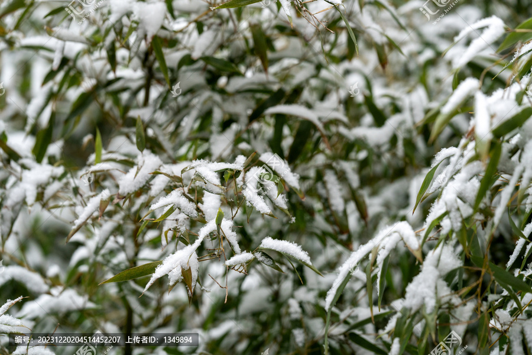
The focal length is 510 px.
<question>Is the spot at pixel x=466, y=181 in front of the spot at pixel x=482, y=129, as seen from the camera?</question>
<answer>Nope</answer>
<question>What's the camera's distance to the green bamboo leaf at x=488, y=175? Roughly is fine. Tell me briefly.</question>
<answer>It's roughly 610 millimeters from the lens.</answer>
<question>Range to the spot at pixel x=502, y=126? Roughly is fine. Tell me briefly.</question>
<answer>Roughly 602 millimeters from the viewpoint.</answer>
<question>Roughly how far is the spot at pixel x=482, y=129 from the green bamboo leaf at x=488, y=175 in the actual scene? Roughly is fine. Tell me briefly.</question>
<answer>Roughly 68 millimeters in a straight line.</answer>
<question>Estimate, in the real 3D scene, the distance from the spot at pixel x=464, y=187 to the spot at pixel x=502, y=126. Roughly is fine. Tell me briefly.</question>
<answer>Somewhere around 96 millimeters.</answer>
